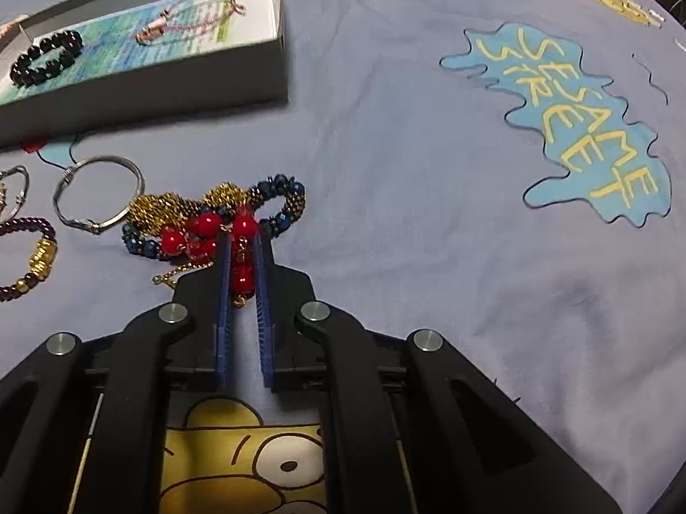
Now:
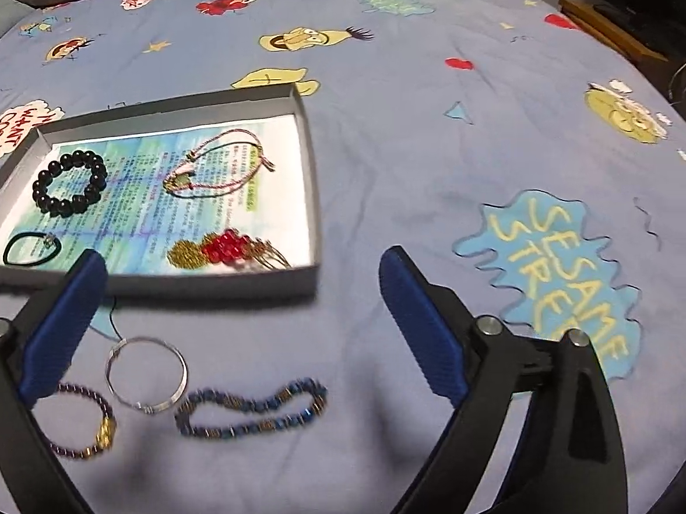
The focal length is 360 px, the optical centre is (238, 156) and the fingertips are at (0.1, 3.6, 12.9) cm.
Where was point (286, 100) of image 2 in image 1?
out of view
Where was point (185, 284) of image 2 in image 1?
[143, 84]
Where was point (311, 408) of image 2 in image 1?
[286, 210]
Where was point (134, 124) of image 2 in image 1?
[112, 3]
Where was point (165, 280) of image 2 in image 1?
[120, 78]
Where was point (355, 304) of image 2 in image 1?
[332, 99]
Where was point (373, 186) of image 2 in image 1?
[347, 13]
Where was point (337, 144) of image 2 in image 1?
out of view
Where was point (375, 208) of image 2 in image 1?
[349, 28]
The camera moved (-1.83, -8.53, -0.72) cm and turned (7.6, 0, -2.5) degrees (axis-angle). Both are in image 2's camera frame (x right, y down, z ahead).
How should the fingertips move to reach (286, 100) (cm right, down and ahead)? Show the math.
Same point in image 1: out of view, so can't triangulate
Estimated depth ≈ 32.6 cm
Right of the camera = (x - centre x) · depth / focal length = (286 - 238) · 32.6 / 360 = 4.3 cm
Down from the camera = (y - centre y) · depth / focal length = (100 - 156) · 32.6 / 360 = -5.1 cm
Offset = (right, down, depth) - fingertips = (4.3, -5.1, 32.6) - (0.1, 3.6, 12.9) = (4.2, -8.7, 19.7) cm
If I closed now, would that point be between the fingertips? no
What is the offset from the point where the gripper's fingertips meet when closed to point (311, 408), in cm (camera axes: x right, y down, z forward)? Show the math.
Same point in image 1: (286, 210)
Lens distortion: too large to triangulate
Estimated depth ≈ 14.1 cm
Right of the camera ≈ 3.6 cm
Down from the camera ≈ 12.3 cm
Offset = (right, down, depth) - fingertips = (3.6, 12.3, 14.1) - (0.1, 3.6, 12.9) = (3.5, 8.7, 1.2) cm
If I closed now, would that point be between the fingertips? no
